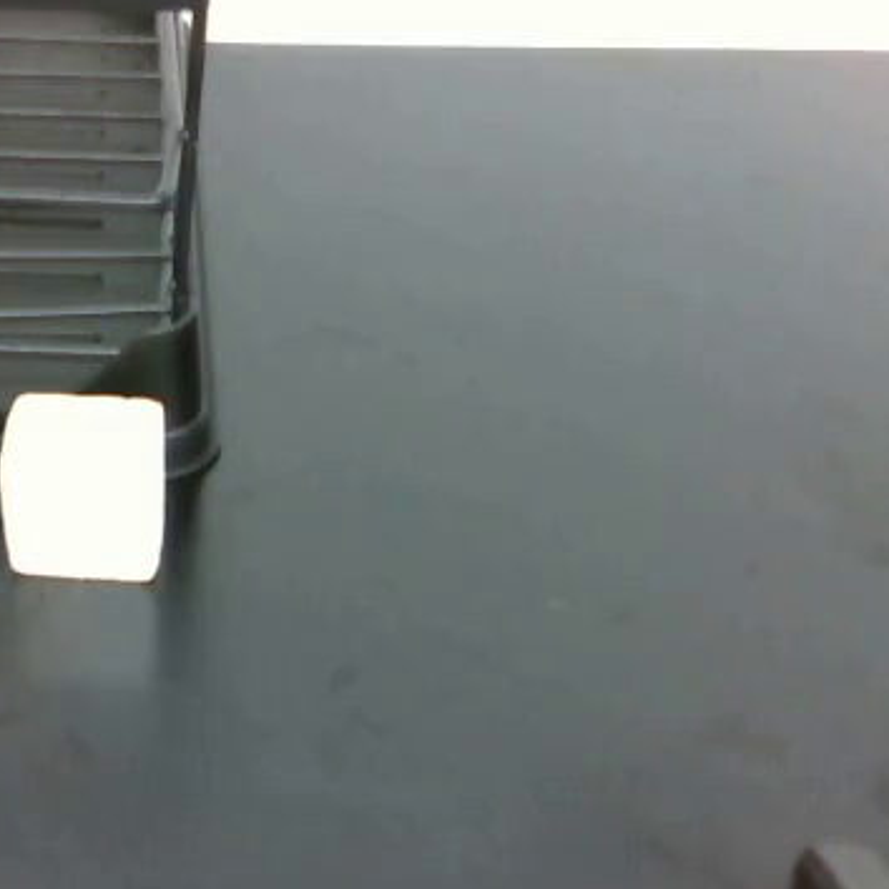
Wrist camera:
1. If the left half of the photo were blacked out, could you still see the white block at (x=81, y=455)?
no
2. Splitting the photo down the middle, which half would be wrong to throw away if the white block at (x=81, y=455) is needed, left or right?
left
